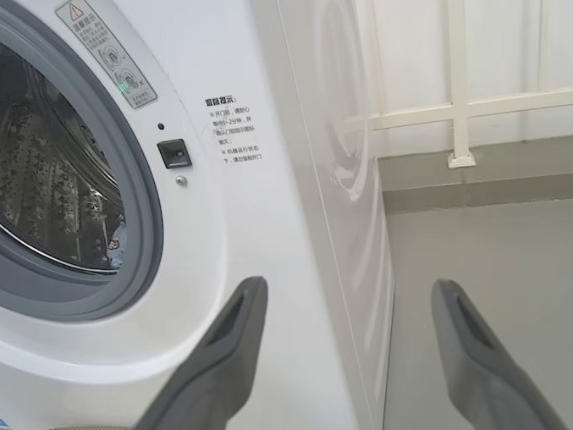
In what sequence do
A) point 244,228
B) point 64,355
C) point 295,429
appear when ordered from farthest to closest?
point 64,355
point 295,429
point 244,228

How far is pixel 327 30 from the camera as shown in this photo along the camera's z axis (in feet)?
1.29

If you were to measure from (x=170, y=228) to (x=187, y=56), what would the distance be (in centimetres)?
15.7

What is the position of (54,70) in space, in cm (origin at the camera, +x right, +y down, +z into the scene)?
(-16.7, -10.5, 32.0)

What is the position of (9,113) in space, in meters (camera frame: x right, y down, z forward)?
(-0.346, -0.127, 0.558)

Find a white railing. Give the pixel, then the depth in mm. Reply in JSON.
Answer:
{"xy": [559, 96], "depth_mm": 890}

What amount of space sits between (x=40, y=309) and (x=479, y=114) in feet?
3.08

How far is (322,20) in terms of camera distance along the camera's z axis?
1.235ft

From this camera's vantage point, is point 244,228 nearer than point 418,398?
Yes

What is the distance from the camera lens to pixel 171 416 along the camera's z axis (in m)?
0.07

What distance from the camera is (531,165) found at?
3.141 ft

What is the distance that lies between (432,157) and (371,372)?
0.77 metres

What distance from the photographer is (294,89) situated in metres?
0.30

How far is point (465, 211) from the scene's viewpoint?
3.266 ft

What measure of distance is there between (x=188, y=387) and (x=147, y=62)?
278 millimetres

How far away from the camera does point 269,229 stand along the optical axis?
12.75 inches

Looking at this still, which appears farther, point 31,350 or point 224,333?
point 31,350

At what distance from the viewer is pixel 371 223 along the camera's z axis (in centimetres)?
57.6
